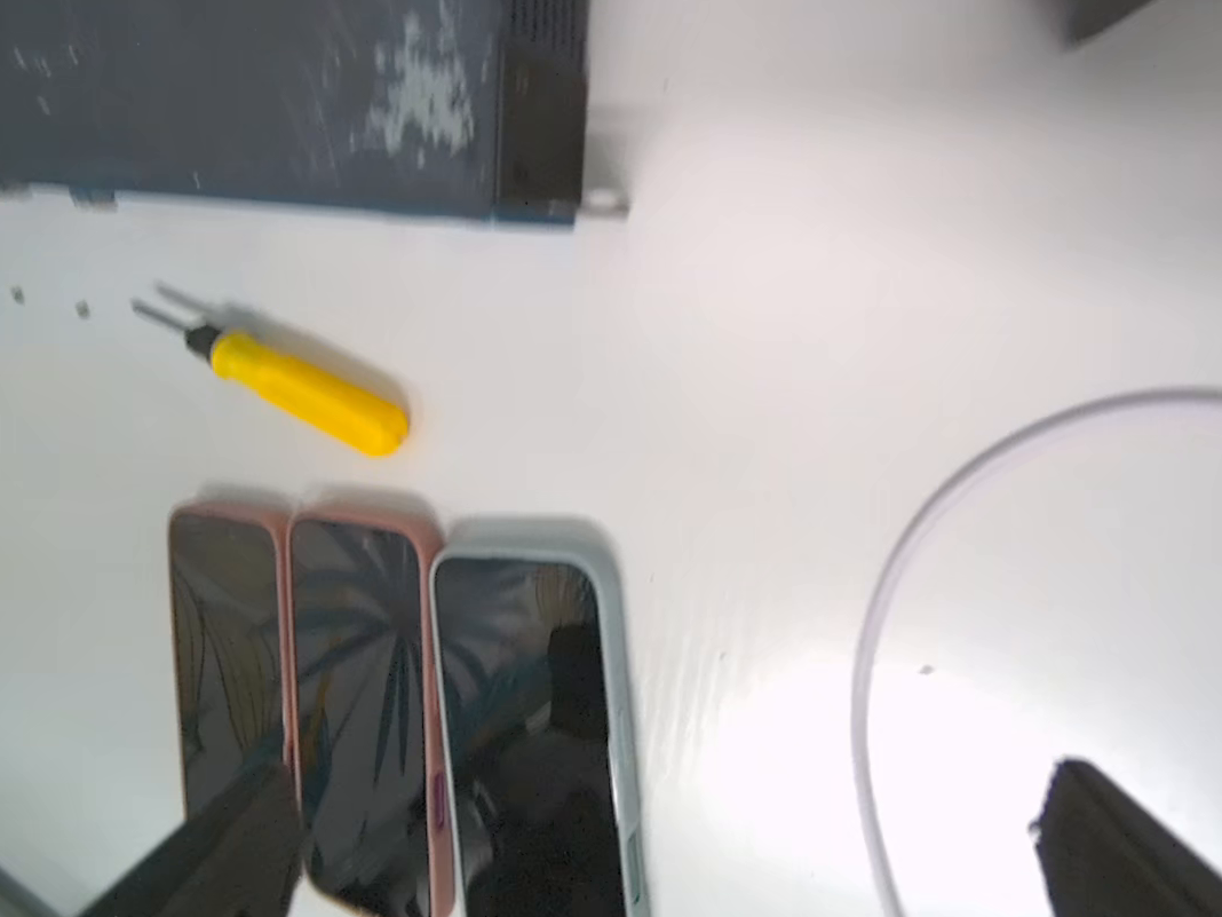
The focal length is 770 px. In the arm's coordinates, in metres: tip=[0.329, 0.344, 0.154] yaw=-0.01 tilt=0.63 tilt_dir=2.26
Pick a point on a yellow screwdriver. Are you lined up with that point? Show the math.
Yellow screwdriver: at (327, 402)
Going straight down, the gripper lands at: (874, 558)
Offset right in the picture ≈ -0.201 m
Offset up in the picture ≈ 0.036 m
Picture right, in the arm's axes = (cos(yaw), sin(yaw)) = (cos(-0.01), sin(-0.01)) = (1.000, -0.010)
Picture up, in the arm's axes = (-sin(yaw), cos(yaw)) = (0.010, 1.000)
Move = offset right * picture right + offset up * picture up = -0.201 * (1.000, -0.010) + 0.036 * (0.010, 1.000) = (-0.201, 0.038) m
Goal = tip + move = (0.329, 0.344) + (-0.201, 0.038) = (0.128, 0.382) m
Length of the move = sqrt((-0.201)^2 + 0.038^2) = 0.205 m
Lined up (within 0.02 m)? 0.205 >= 0.02, so no
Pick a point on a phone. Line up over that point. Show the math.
Phone: at (525, 583)
Going straight down, the gripper lands at: (874, 558)
Offset right in the picture ≈ -0.116 m
Offset up in the picture ≈ -0.020 m
Picture right, in the arm's axes = (cos(yaw), sin(yaw)) = (cos(-0.01), sin(-0.01)) = (1.000, -0.010)
Picture up, in the arm's axes = (-sin(yaw), cos(yaw)) = (0.010, 1.000)
Move = offset right * picture right + offset up * picture up = -0.116 * (1.000, -0.010) + (-0.020) * (0.010, 1.000) = (-0.116, -0.019) m
Goal = tip + move = (0.329, 0.344) + (-0.116, -0.019) = (0.213, 0.325) m
Length of the move = sqrt((-0.116)^2 + (-0.019)^2) = 0.118 m
Lined up already (within 0.02 m)? 0.118 >= 0.02, so no
